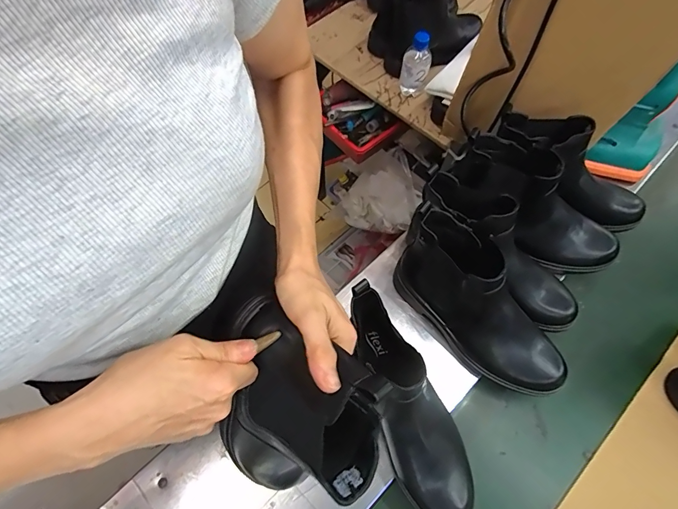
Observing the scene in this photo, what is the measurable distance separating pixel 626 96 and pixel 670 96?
56 millimetres

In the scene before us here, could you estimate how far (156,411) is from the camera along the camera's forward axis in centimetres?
24.8

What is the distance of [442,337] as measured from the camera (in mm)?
555

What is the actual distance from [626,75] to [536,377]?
50.7 centimetres

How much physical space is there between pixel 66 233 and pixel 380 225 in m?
0.988

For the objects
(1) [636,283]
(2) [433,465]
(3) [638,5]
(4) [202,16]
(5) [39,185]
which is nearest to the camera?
(5) [39,185]

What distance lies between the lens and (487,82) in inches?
22.56

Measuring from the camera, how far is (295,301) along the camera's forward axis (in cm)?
29.7

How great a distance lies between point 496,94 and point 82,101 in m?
0.581

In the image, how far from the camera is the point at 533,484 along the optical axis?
51.0 cm

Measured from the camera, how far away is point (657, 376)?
1.870 ft

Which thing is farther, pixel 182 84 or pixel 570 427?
pixel 570 427

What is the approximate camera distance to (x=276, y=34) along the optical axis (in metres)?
0.330

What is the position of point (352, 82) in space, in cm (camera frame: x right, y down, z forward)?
(3.1, -40.3, 88.8)

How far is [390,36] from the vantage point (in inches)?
33.68

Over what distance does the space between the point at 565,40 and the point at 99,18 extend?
818mm

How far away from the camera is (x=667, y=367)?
57.3cm

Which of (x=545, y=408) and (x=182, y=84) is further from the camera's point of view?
(x=545, y=408)

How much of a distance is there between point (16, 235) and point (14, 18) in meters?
0.086

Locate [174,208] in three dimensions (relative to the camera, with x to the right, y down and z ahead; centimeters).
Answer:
(-9.0, -2.5, 20.6)

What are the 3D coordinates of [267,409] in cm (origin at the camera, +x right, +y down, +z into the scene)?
(-6.3, 13.6, 33.2)

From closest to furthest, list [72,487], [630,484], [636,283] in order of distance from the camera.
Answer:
1. [630,484]
2. [636,283]
3. [72,487]

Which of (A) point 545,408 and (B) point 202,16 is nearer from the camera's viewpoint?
(B) point 202,16
